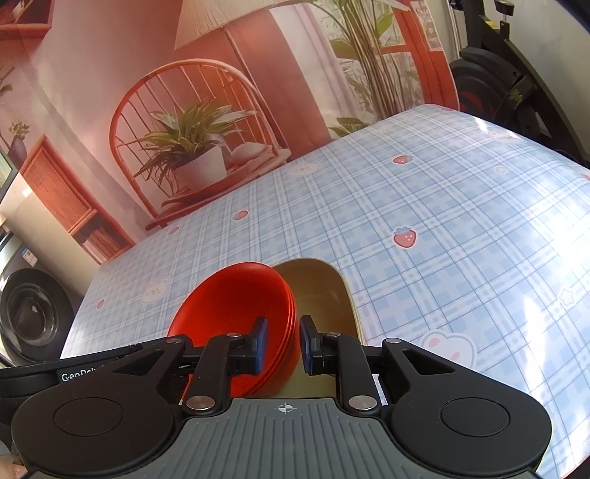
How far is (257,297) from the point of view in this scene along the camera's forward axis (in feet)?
0.62

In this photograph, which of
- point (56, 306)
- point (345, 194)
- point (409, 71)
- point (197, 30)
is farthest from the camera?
point (56, 306)

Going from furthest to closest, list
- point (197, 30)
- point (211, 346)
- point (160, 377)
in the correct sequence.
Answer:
point (197, 30) > point (211, 346) > point (160, 377)

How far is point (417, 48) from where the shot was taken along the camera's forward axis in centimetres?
46.8

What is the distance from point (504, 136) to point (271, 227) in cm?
39.3

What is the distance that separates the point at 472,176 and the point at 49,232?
1.59 metres

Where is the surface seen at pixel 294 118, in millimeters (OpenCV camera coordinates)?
(31, -336, 608)

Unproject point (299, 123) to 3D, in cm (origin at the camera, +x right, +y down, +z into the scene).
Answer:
(4.4, -32.6, 61.9)

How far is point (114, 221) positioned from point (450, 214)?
2.691 ft

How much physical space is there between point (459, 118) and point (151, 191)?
0.74 m

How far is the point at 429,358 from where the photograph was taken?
0.238 ft

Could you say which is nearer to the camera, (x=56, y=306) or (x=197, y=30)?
(x=197, y=30)

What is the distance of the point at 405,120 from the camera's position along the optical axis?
438 mm

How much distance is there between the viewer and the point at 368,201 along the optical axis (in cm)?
32.5

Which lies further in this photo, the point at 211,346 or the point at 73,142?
the point at 73,142

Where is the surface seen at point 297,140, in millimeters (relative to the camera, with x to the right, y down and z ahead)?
(40, -292, 649)

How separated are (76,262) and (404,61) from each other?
161.0cm

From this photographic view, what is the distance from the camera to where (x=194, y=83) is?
1.669ft

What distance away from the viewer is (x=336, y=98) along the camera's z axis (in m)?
0.58

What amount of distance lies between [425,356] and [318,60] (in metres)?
0.65

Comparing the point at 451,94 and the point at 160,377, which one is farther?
the point at 451,94

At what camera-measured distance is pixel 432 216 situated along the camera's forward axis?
10.30 inches

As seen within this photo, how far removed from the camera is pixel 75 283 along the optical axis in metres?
1.25
